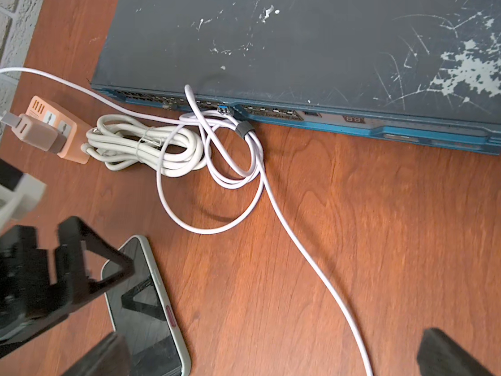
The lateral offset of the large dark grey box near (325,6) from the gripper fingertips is 3.8 cm to the right.
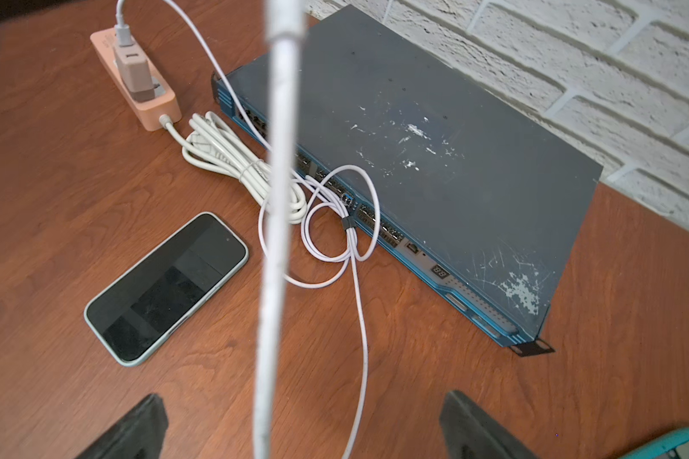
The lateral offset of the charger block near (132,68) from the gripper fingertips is 19.1 cm to the left.
